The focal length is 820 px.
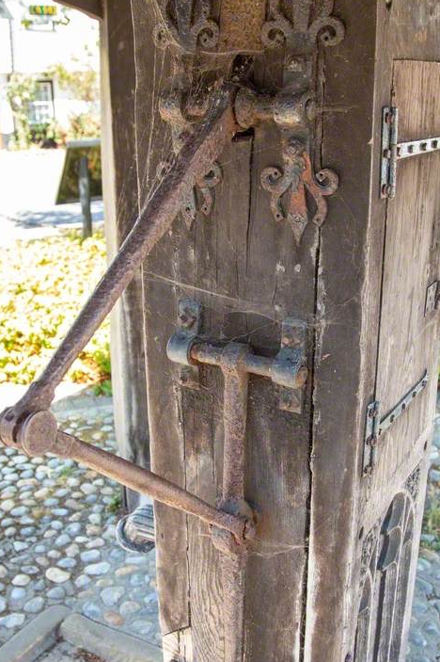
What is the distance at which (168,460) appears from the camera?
2.17 meters

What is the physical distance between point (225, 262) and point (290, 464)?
50cm

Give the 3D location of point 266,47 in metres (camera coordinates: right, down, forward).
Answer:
(0.09, -0.57, 1.71)

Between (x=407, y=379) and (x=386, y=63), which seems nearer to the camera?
(x=386, y=63)

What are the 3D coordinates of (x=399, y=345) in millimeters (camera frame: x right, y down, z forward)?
(449, 36, 2069)

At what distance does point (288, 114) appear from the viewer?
1641 mm

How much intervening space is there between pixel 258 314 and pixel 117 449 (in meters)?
3.26

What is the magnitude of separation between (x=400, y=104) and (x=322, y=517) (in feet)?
3.12

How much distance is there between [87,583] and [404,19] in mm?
3118

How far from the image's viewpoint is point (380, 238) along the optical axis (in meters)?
1.80

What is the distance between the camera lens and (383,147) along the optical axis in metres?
1.71

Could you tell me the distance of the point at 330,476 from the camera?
1901mm

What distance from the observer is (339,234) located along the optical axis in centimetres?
174

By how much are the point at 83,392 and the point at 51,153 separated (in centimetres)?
1728

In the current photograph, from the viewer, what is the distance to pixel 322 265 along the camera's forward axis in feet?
5.85

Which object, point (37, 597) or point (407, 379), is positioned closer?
point (407, 379)

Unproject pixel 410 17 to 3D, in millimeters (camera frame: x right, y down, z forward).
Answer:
(405, -664, 1789)

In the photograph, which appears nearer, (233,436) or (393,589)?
(233,436)

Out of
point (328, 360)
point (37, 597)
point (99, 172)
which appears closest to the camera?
point (328, 360)

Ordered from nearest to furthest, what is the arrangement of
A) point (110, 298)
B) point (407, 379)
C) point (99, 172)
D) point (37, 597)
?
point (110, 298)
point (407, 379)
point (37, 597)
point (99, 172)

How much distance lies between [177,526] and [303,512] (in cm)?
40

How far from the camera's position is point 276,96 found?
166 cm

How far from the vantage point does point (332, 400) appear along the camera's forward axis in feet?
6.08
